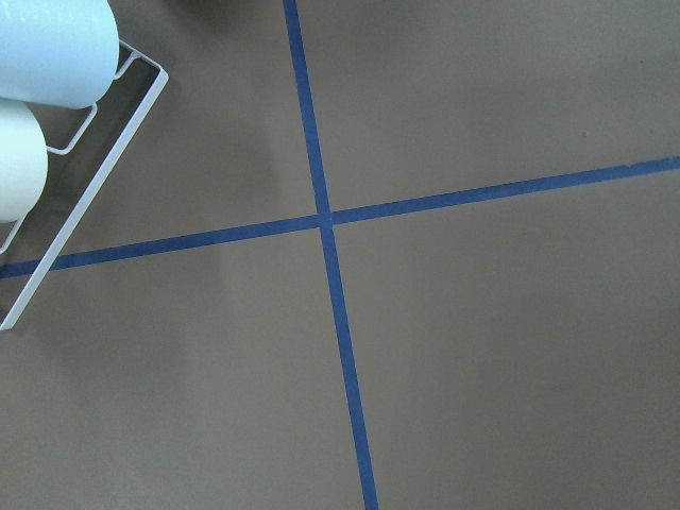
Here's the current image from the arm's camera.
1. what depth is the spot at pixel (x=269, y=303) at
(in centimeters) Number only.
37.0
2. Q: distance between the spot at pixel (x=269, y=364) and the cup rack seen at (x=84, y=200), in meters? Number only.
0.182
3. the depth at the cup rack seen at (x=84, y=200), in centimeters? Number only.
36.3
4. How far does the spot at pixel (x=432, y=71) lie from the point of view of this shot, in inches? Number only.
14.7
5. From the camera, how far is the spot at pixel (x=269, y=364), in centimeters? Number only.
36.9
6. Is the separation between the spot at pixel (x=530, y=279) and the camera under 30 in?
Yep
